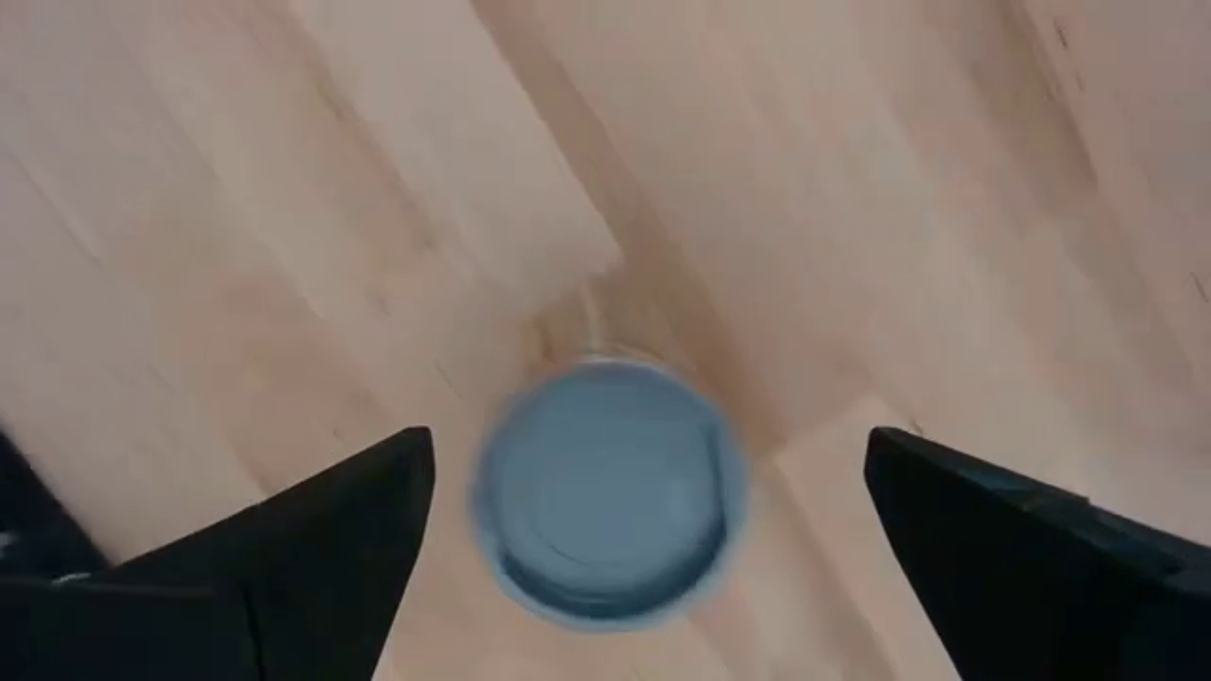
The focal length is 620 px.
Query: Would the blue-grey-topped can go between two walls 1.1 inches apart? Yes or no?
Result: No.
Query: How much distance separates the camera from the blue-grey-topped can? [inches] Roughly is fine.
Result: Approx. 6 inches.
